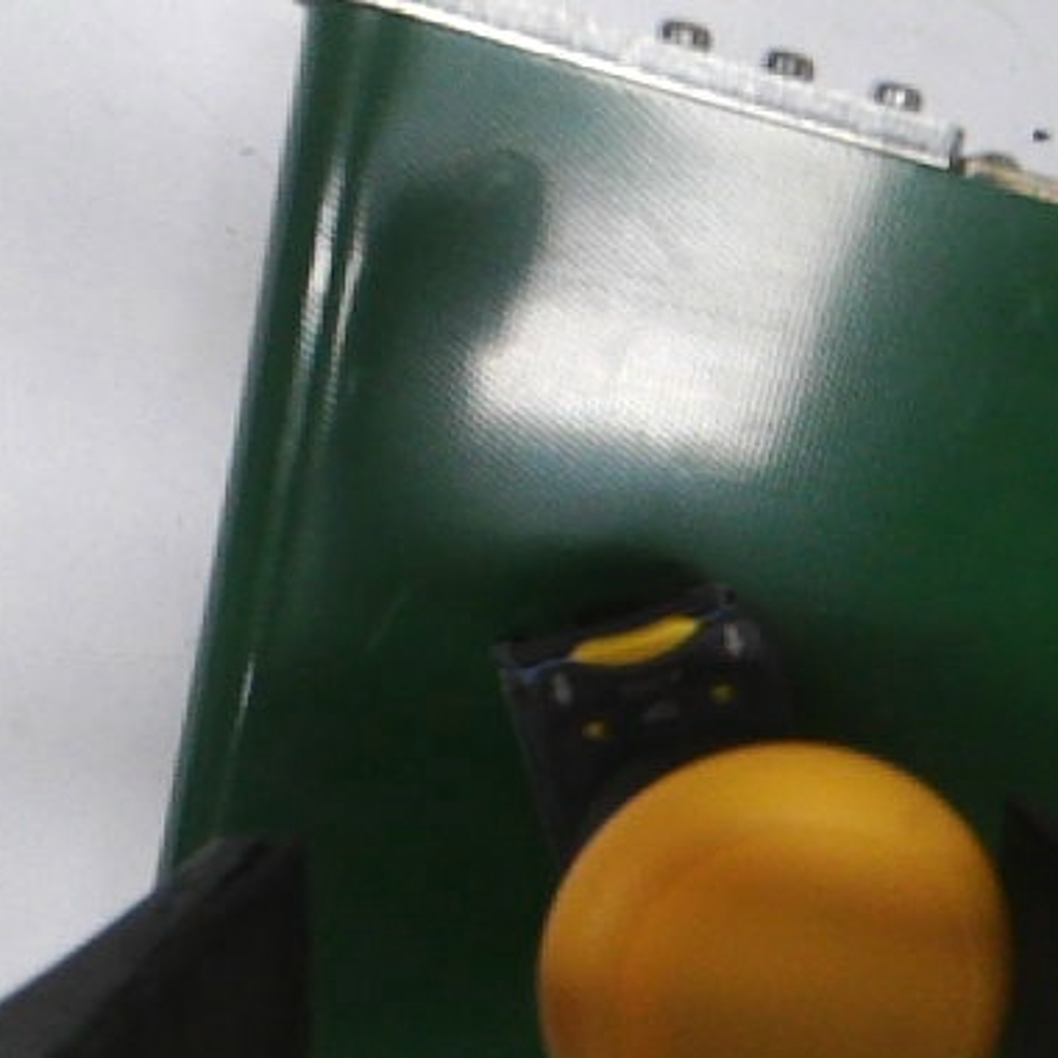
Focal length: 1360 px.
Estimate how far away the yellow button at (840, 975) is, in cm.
12.7
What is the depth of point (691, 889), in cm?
12.1
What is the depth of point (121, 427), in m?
0.23
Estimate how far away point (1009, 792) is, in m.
0.19
